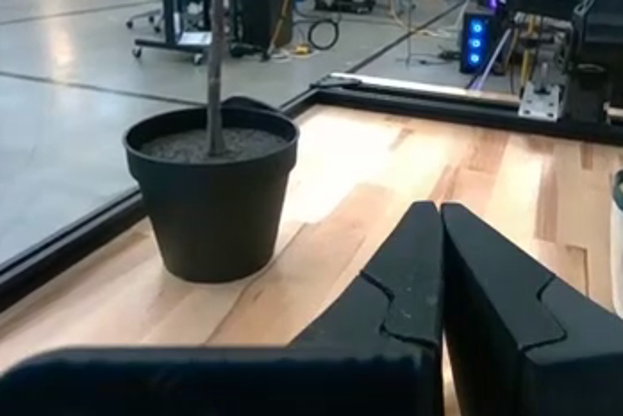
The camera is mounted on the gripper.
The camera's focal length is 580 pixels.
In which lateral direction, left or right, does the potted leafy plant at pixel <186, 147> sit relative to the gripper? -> left
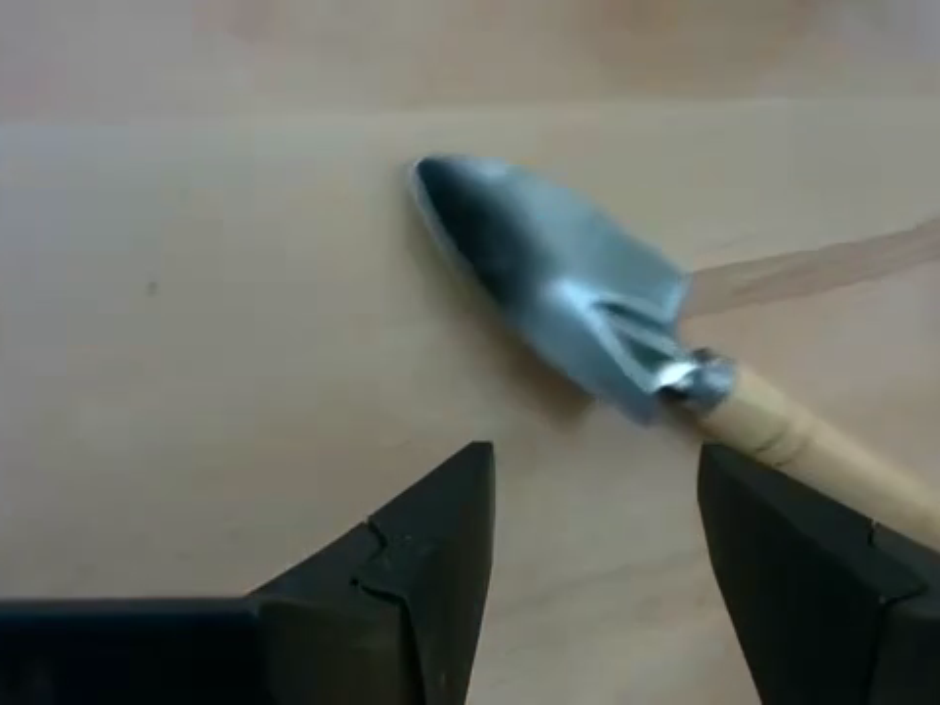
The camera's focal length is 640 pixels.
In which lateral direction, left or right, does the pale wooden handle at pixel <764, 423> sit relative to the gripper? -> right
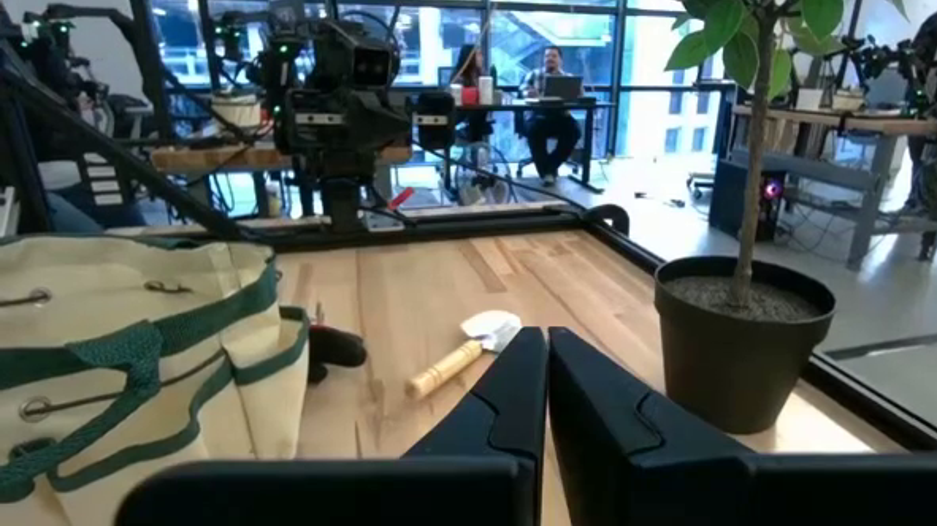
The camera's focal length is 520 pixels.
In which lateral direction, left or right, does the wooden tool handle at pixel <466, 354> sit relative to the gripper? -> left
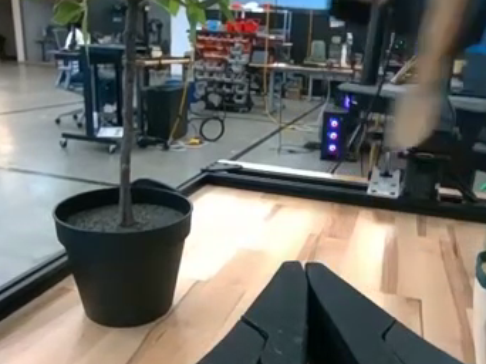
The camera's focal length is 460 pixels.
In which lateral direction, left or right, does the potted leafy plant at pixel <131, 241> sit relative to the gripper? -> left
